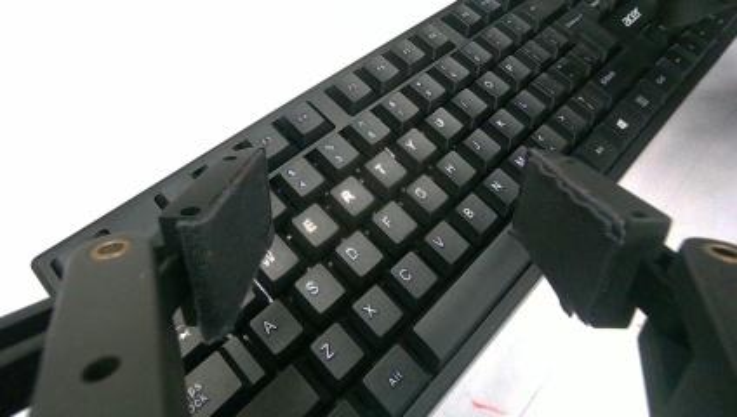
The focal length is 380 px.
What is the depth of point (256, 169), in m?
0.100
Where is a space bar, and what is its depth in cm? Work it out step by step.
Position in the image: (444, 329)
Edges: (454, 284), (487, 312)
Span in the image = √((487 − 454)² + (312 − 284)²) = 43 px
Actual span ≈ 1.6 cm
Depth = focal length × actual span / span in the image = 380 × 1.6 / 43 = 14.1 cm
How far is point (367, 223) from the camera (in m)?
0.146
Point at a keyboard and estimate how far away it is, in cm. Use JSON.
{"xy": [397, 277], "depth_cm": 13.6}
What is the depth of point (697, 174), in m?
0.203
